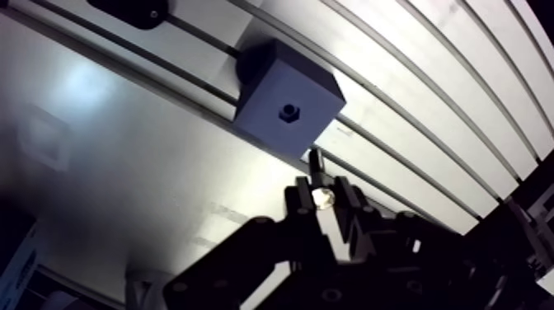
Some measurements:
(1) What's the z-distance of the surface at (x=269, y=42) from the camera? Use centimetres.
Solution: Roughly 30.9 cm from the viewpoint.
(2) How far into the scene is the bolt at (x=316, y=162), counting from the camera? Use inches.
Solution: I'd say 7.7 in.
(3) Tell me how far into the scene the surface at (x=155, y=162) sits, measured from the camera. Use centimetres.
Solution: About 38.7 cm.
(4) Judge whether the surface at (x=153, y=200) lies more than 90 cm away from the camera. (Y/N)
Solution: N
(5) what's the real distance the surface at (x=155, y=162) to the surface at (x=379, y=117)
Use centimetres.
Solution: Around 28.2 cm, point to point.
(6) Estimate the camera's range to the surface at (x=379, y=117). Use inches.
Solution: Close to 14.0 in.
